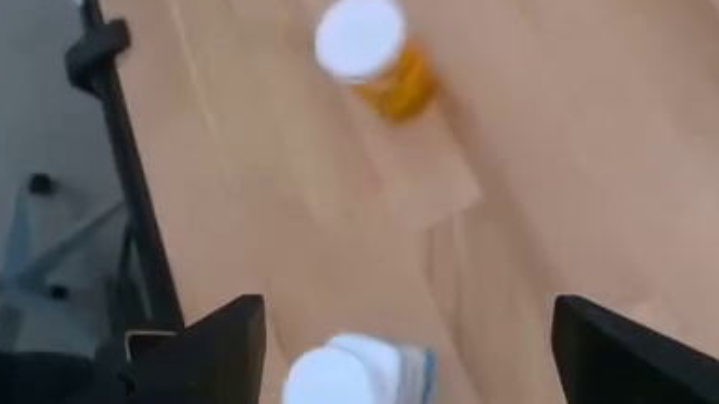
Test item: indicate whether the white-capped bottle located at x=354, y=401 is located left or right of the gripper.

Left.

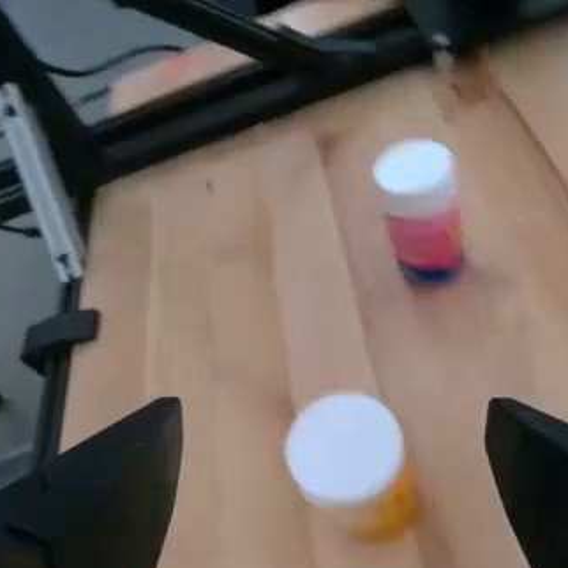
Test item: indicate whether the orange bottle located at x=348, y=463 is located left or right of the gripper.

Right.

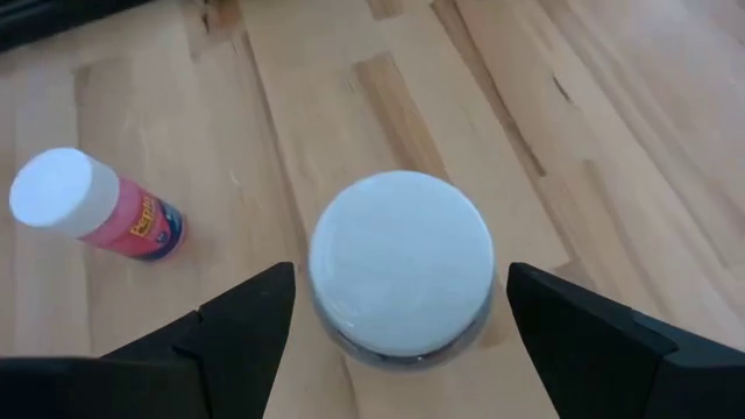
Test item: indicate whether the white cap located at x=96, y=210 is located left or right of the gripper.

Left.

